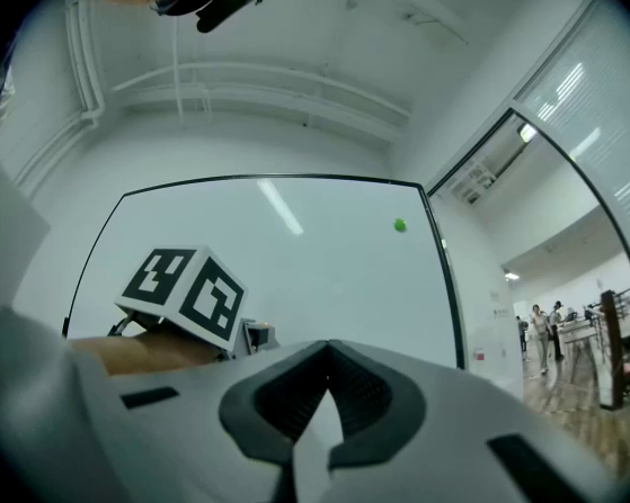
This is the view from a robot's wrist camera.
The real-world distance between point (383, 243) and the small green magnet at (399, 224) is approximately 67 millimetres.
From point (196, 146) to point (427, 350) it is 1995 millimetres.
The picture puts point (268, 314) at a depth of 287 millimetres.
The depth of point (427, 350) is 237 millimetres.
